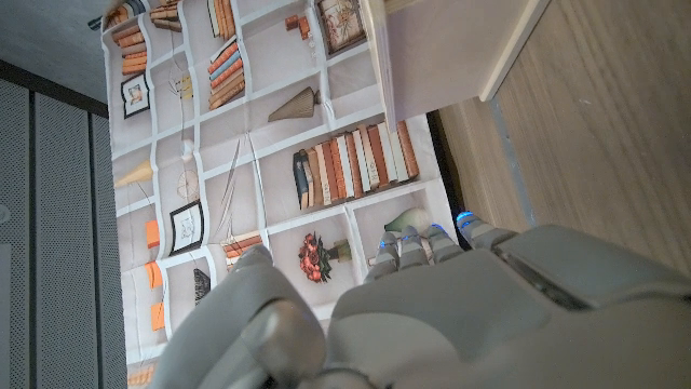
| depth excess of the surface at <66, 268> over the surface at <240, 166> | 0.45 m |
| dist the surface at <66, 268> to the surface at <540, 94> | 1.62 m |
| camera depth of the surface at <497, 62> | 0.21 m |
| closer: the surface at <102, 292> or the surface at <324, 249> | The surface at <324, 249> |
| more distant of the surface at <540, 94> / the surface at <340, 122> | The surface at <340, 122> |
